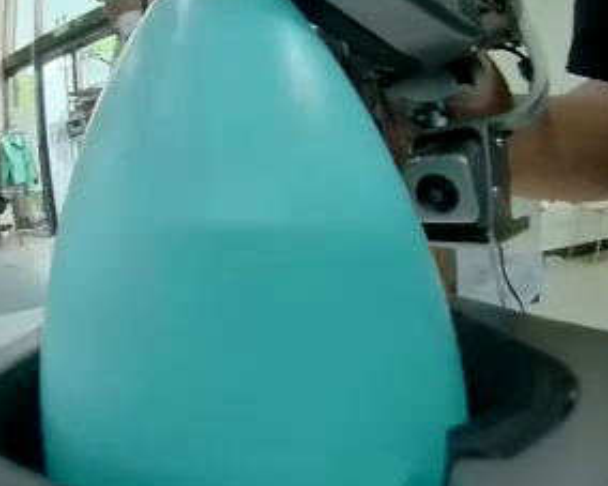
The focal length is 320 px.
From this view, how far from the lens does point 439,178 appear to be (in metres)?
0.12

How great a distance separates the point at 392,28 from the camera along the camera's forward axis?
0.07m

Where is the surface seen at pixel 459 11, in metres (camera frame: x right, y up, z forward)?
(0.042, 0.056, 0.066)

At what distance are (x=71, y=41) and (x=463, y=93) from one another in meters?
4.91

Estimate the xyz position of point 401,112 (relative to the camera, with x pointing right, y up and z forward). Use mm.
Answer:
(45, 56, 135)

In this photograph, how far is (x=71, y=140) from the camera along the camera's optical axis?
3497mm

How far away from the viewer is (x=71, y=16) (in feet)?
9.43

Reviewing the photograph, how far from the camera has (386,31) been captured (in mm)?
67

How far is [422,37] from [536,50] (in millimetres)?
63

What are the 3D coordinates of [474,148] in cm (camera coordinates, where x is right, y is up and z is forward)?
(6.6, 3.3, 11.5)

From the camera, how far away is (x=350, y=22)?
63 mm

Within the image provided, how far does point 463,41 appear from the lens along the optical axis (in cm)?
7.4

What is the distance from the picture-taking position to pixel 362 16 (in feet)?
0.20

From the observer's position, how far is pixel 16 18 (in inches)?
118.47
